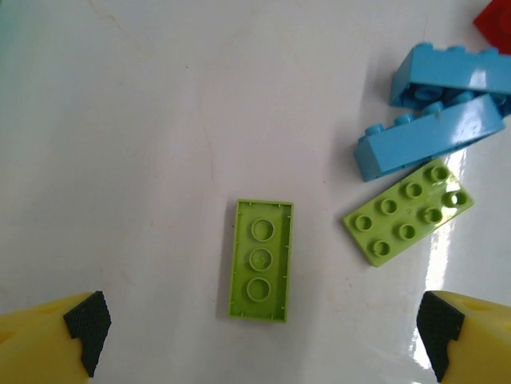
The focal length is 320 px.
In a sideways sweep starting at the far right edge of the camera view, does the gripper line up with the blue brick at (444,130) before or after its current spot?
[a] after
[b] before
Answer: [b]
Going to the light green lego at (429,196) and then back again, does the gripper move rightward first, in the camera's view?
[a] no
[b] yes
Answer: [b]
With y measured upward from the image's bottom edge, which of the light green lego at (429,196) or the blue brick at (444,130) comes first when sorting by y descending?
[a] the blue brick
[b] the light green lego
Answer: [a]
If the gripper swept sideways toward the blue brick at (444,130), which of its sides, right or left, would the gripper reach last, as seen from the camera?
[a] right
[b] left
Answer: [a]
